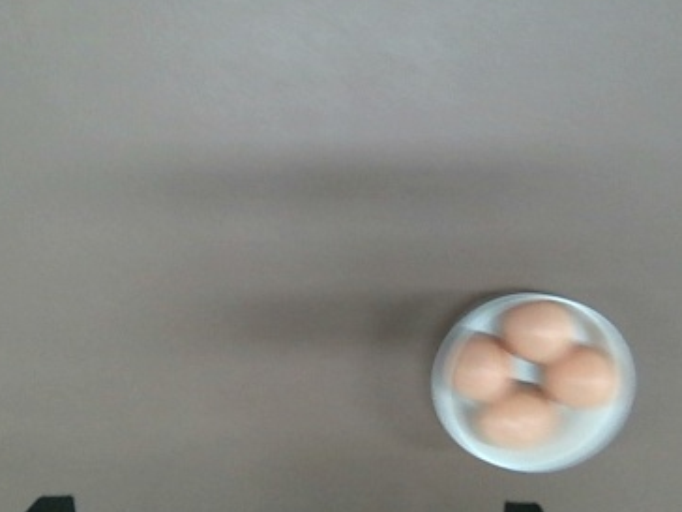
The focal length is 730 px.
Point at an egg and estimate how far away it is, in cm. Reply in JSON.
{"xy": [536, 329], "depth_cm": 44.5}
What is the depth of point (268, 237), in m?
0.490
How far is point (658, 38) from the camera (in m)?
0.458
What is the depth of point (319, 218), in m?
0.486
